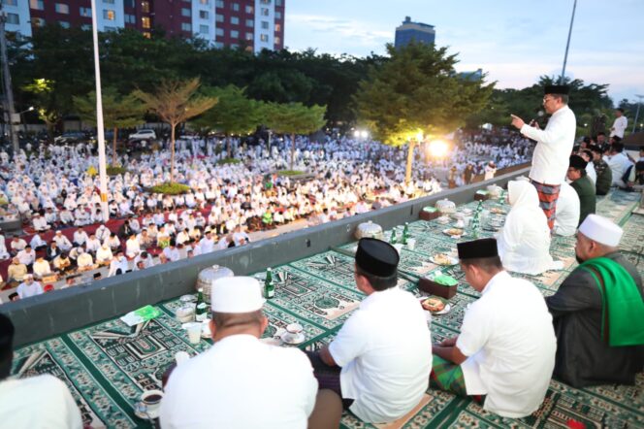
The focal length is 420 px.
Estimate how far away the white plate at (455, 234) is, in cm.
665.2
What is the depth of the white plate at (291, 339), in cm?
342.4
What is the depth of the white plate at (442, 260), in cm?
537.1
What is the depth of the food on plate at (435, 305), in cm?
405.1
